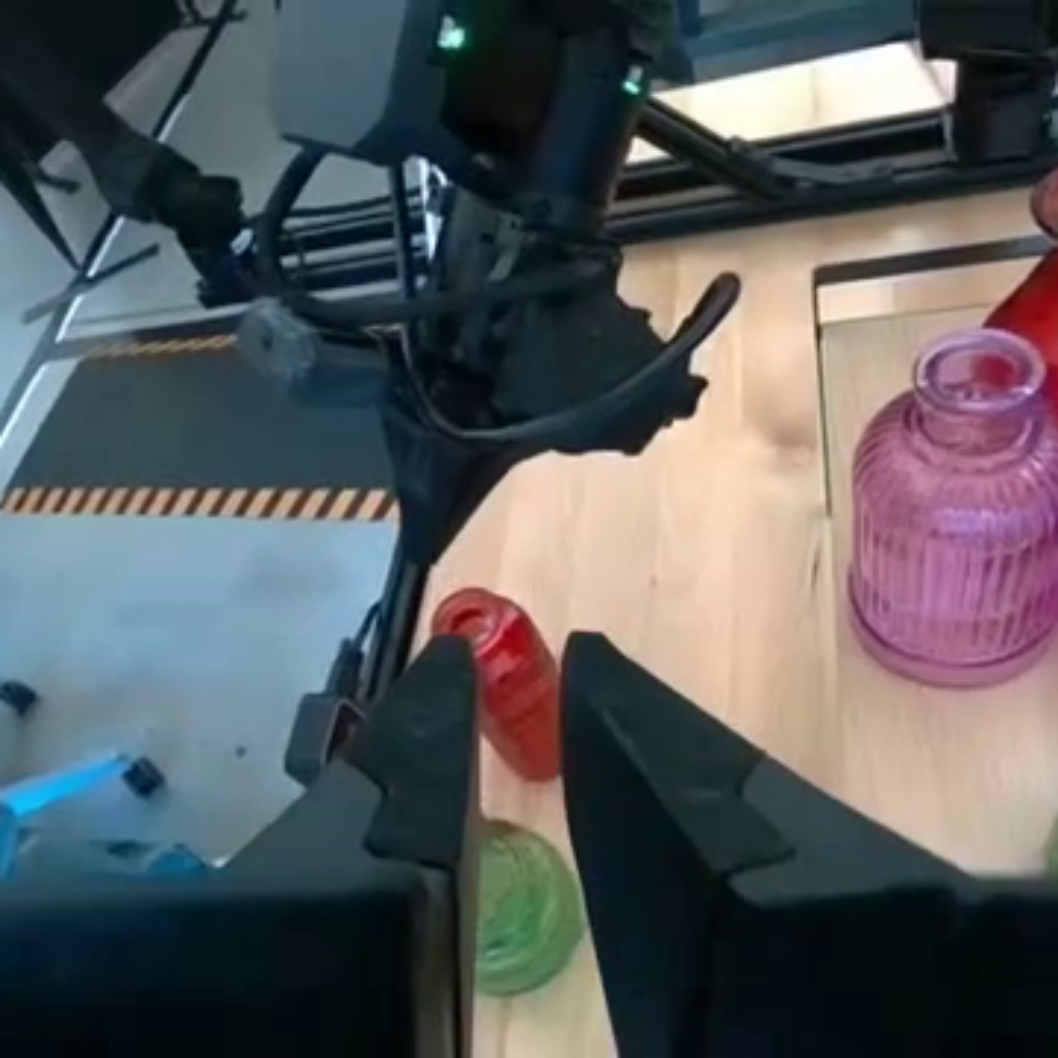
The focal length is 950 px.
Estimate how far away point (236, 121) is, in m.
2.81
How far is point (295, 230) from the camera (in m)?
0.87
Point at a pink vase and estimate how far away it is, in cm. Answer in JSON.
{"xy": [974, 465], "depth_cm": 27.0}
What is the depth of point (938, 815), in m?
0.30
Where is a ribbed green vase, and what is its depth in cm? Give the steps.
Position in the image: (527, 906)
Edges: (530, 833), (530, 988)
Apparent size = 988 - 833 = 155 px
Actual size ≈ 6.8 cm
Distance from the camera = focal length × actual size / apparent size = 950 × 6.8 / 155 = 41.7 cm
